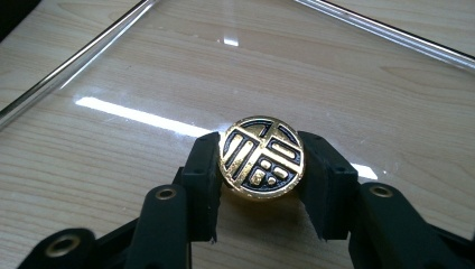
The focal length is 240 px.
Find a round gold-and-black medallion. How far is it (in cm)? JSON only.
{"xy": [261, 157], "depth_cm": 8.6}
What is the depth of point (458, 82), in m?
0.142
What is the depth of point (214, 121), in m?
0.129
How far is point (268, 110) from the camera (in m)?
0.133
